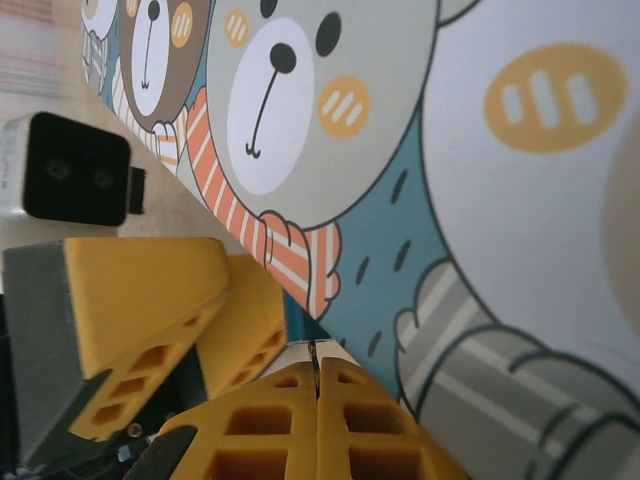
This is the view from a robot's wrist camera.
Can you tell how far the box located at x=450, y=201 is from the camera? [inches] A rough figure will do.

2 inches

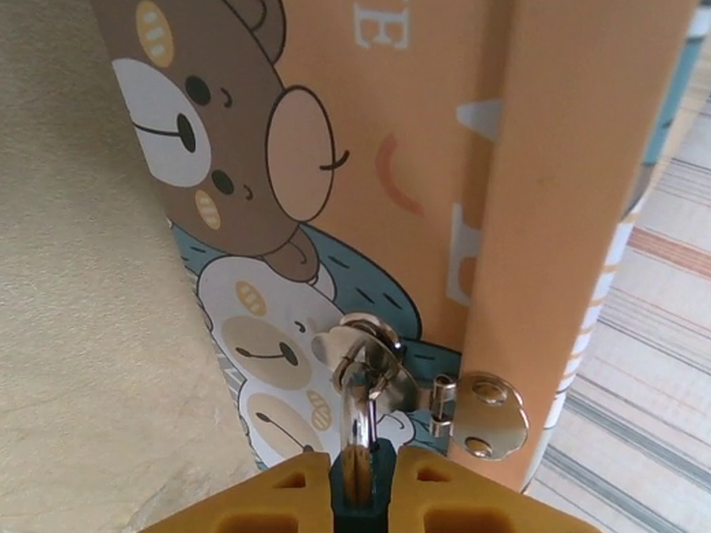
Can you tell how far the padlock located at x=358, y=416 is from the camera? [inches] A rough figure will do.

3 inches

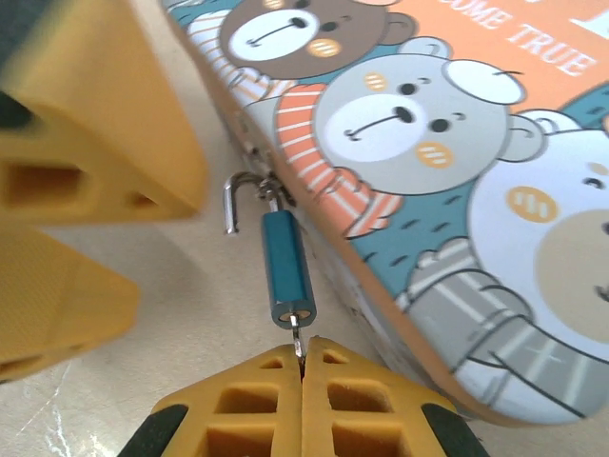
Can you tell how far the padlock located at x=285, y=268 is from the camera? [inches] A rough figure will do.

4 inches

